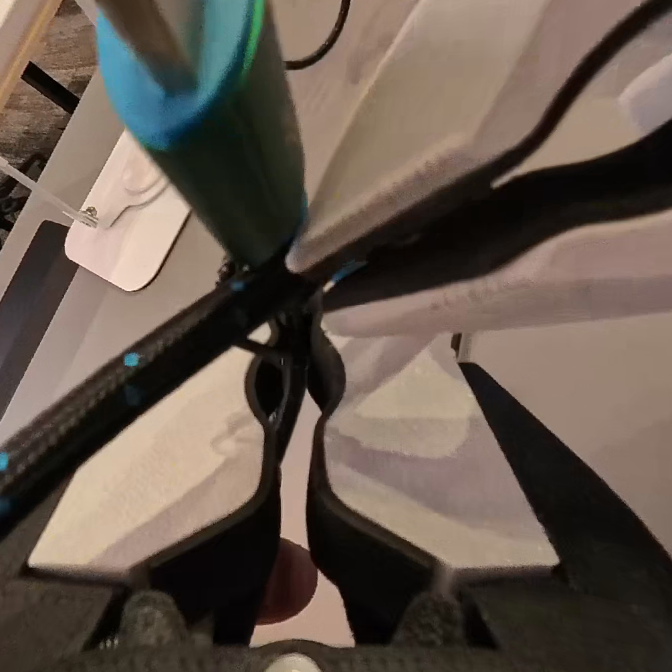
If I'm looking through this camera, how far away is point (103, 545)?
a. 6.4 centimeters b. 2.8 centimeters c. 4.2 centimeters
a
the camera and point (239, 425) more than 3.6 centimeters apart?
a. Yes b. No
a
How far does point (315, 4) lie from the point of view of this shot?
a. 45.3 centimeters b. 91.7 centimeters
a
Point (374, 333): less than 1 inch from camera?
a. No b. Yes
a
